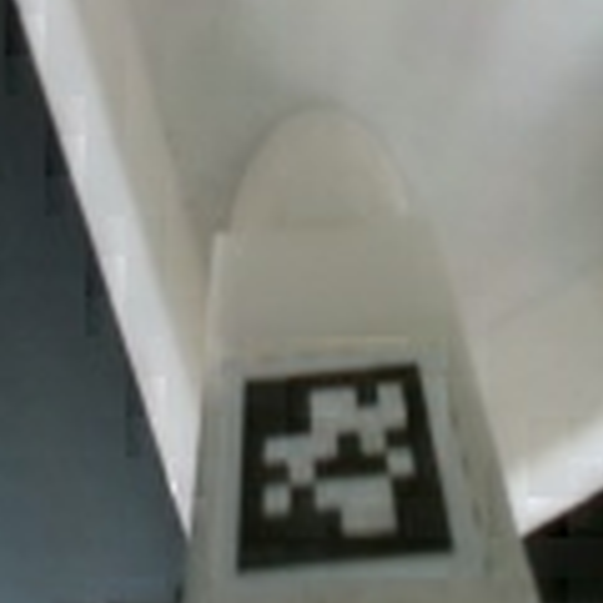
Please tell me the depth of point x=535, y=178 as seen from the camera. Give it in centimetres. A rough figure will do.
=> 13 centimetres.
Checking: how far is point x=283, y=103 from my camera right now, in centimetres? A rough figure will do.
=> 12 centimetres.
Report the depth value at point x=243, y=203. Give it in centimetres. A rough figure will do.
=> 13 centimetres.
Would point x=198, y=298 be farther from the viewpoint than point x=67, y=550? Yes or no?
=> No.
